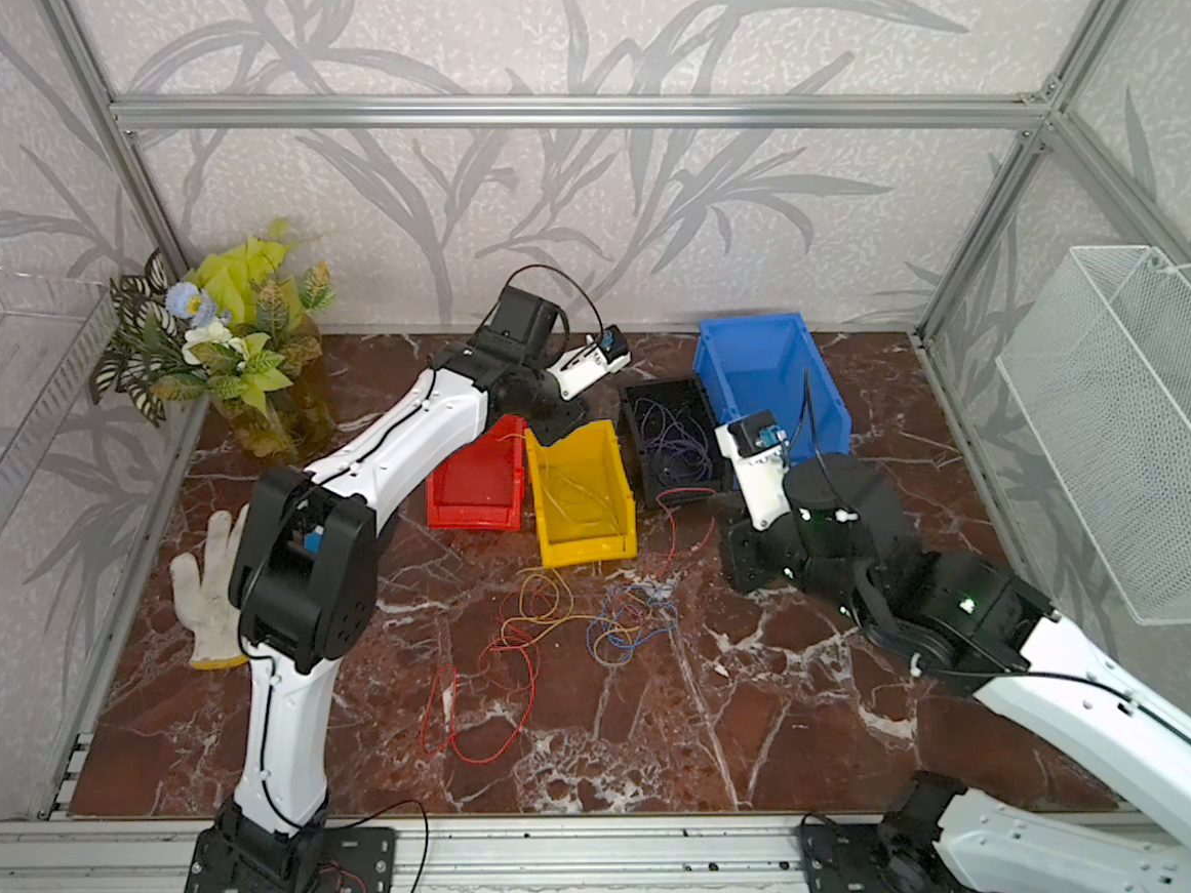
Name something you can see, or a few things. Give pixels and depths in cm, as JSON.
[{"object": "aluminium front rail", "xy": [69, 868], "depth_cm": 76.8}, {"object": "artificial plant in vase", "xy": [236, 331], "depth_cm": 90.2}]
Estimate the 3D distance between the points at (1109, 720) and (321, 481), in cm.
51.8
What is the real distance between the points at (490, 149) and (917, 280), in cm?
71.3
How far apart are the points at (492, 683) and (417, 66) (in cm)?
75.0
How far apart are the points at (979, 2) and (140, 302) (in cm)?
105.8
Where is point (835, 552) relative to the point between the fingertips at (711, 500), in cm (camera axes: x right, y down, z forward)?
4.0, 0.7, -20.1
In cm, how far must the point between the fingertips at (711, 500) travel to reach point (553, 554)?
27.4
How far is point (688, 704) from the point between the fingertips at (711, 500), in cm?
28.1
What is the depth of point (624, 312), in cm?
124.0
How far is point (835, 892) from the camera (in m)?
0.734
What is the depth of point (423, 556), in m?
0.976
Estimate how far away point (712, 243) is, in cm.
115.7
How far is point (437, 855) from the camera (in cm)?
77.7
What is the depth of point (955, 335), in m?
1.220
